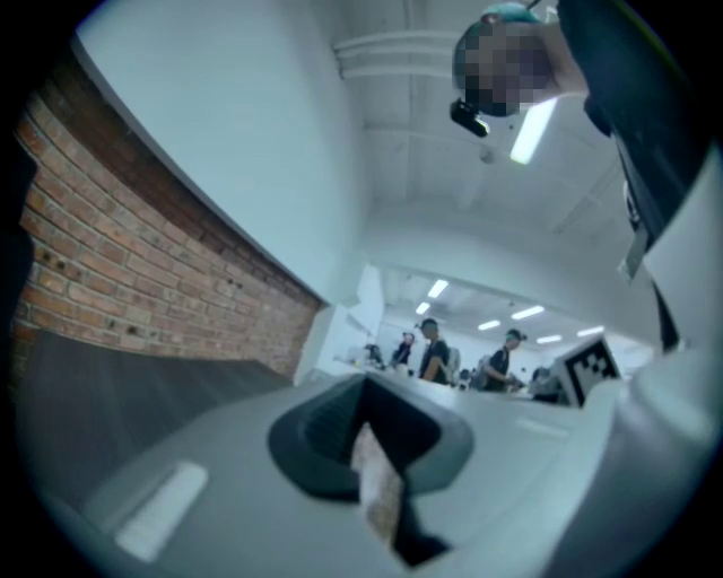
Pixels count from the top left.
* **the spot at pixel x=327, y=300 distance from lens:** 1.70 metres.
* **greater camera distance (the spot at pixel x=456, y=320, the spot at pixel x=364, y=278):** The spot at pixel x=456, y=320.
* **distance from the spot at pixel x=450, y=166 to the spot at pixel x=312, y=166:** 1.74 metres.
* **estimated depth of the spot at pixel x=450, y=166:** 1.68 metres.
* **camera range to the spot at pixel x=338, y=151:** 1.14 metres.
* **estimated depth of the spot at pixel x=312, y=166:** 0.94 metres.
